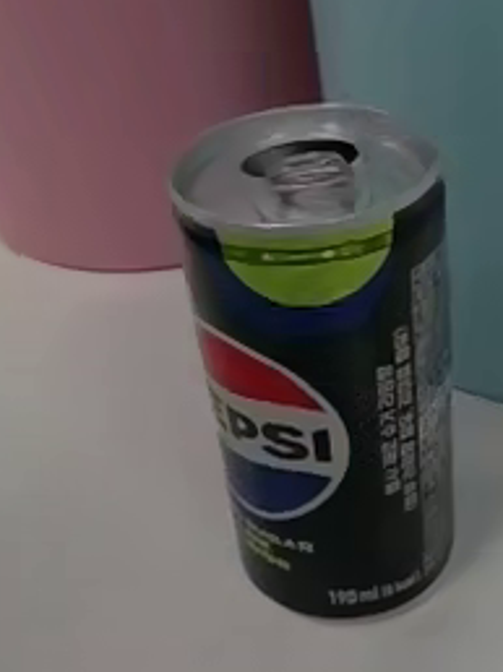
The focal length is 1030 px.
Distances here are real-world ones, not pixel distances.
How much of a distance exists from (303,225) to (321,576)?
86mm

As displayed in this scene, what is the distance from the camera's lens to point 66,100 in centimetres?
34.5

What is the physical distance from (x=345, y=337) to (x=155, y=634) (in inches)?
3.70

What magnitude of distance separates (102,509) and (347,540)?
0.275ft

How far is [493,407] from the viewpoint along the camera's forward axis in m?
0.290

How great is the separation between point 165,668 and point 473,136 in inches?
5.72

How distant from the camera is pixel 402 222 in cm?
18.0

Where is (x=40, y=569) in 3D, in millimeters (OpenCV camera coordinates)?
(-52, 58, 260)

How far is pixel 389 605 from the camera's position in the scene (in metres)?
0.231

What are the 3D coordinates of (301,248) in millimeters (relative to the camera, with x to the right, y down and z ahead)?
(9, -15, 178)

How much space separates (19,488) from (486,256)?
142 mm

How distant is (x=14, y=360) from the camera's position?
13.43 inches

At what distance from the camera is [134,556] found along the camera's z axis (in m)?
0.260

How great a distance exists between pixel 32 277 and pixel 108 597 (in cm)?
16.7

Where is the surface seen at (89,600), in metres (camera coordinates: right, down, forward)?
(-0.039, 0.063, 0.250)

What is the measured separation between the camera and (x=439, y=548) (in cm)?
23.2

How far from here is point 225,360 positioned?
19.9 centimetres

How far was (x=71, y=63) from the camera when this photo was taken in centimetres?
33.7
